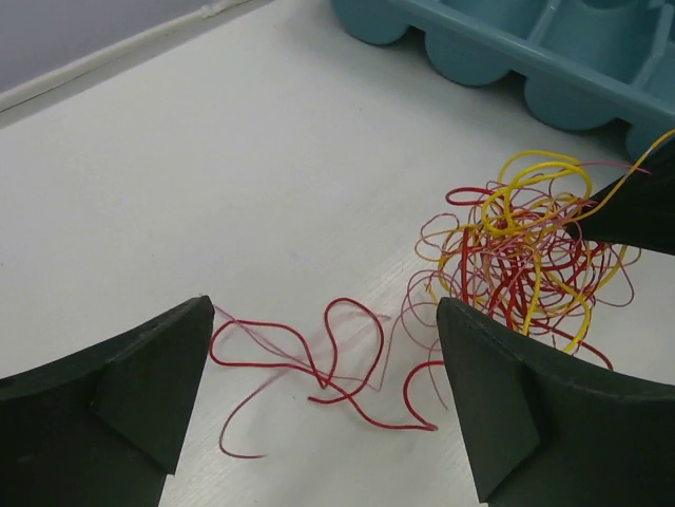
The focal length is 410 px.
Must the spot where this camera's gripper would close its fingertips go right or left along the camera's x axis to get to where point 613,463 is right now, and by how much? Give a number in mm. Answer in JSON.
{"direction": "right", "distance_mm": 45}

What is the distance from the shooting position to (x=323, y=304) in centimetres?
36.4

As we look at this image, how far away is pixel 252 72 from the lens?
0.46 m

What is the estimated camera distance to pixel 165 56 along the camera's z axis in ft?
1.50

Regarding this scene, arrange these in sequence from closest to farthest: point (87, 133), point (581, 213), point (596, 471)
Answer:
point (596, 471)
point (581, 213)
point (87, 133)

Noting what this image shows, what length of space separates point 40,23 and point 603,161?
0.61 m

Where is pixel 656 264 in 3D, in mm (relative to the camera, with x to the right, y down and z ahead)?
(323, 5, 418)

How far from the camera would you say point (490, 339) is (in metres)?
0.10

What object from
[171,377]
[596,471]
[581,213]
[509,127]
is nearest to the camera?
[596,471]

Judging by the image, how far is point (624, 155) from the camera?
471mm

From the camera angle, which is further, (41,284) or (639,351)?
(639,351)

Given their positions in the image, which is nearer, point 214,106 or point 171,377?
point 171,377

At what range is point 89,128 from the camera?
0.41 metres

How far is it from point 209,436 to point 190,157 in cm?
25.9

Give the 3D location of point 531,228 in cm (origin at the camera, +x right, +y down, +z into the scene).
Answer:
(11.2, -1.8, 24.2)

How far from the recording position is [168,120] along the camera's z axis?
1.391ft

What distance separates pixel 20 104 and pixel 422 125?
41.8 centimetres

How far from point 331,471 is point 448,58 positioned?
0.43 meters

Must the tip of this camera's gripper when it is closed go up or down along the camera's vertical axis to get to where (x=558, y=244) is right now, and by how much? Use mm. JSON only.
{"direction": "up", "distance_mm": 26}

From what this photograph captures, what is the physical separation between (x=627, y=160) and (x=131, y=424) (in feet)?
1.81

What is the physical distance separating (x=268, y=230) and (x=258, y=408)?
0.16 metres

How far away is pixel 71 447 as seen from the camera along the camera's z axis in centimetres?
7.3

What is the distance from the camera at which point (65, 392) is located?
0.235 feet

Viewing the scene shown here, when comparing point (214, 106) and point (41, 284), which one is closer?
point (41, 284)

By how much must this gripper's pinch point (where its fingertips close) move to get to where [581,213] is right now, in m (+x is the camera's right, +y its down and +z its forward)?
(0.148, -0.043, 0.091)

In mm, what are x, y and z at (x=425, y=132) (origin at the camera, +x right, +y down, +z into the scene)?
(94, -140, 454)

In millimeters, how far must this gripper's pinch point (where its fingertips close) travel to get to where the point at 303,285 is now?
221
